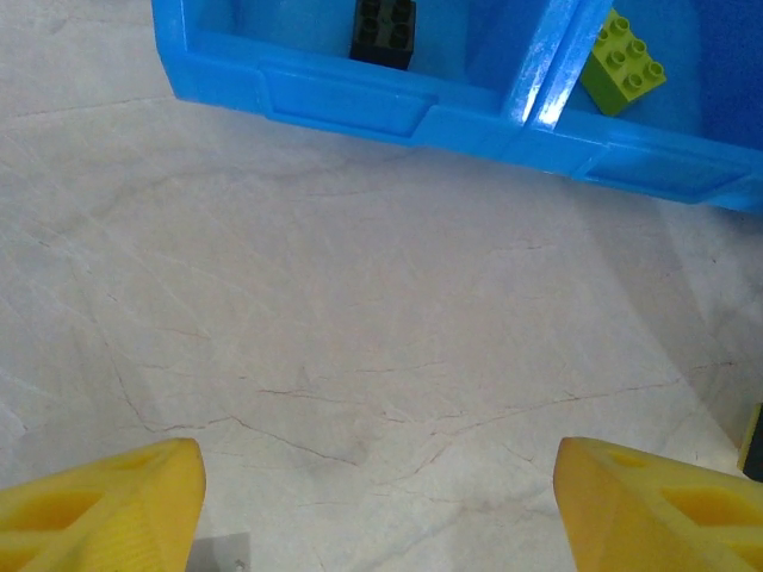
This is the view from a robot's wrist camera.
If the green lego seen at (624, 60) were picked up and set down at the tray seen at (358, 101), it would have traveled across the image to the left.
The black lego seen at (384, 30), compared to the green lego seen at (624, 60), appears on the left side in the image.
